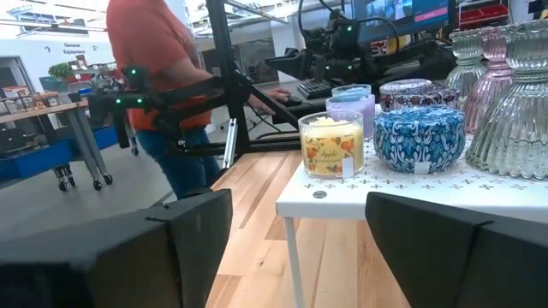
Pixel x=482, y=153 is how far from the camera?

19.5 centimetres.

I want to know how far pixel x=289, y=183 is from the camera.

21.9 centimetres.

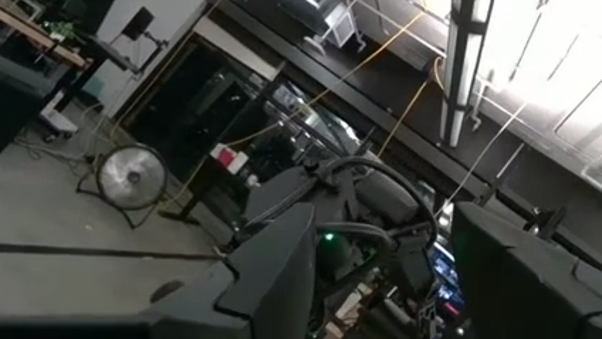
Pixel x=526, y=168 is how far from the camera?

412.5 centimetres.

I want to know how far pixel x=328, y=85 is from the camera.

442.5 centimetres.

